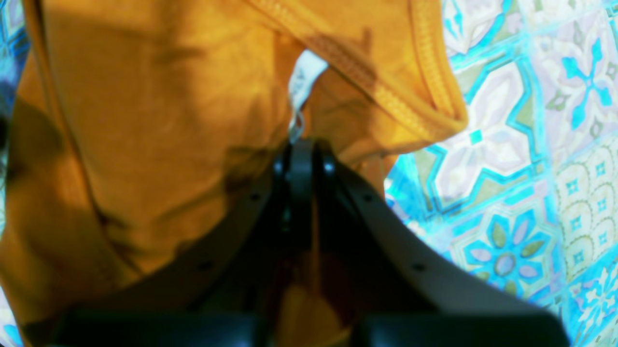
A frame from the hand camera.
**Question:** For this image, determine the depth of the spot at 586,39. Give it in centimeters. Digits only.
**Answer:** 15.9

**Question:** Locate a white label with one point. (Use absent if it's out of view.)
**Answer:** 303,79

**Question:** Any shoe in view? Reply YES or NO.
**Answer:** NO

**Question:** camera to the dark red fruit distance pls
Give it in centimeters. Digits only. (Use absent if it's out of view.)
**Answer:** absent

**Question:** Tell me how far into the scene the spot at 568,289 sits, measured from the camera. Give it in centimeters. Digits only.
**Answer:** 19.0

